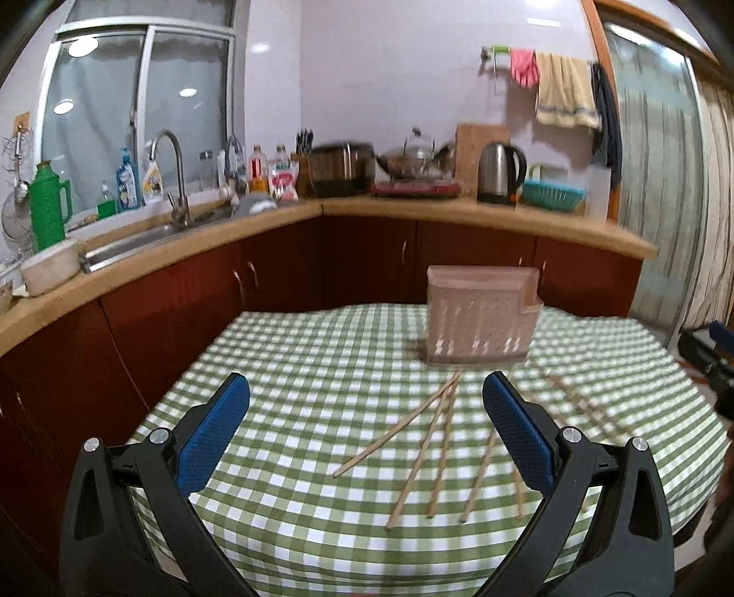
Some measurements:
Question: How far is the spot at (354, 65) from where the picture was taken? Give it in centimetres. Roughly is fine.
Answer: I'd estimate 119 cm.

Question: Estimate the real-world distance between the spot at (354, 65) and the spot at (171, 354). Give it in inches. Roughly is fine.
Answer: Looks like 63 in.

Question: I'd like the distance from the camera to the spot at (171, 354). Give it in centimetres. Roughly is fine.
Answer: Looks like 55 cm.

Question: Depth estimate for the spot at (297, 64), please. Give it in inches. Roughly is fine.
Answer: It's 51 in away.

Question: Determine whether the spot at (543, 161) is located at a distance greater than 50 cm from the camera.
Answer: yes

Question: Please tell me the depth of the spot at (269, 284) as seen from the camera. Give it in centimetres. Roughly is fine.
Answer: Around 82 cm.

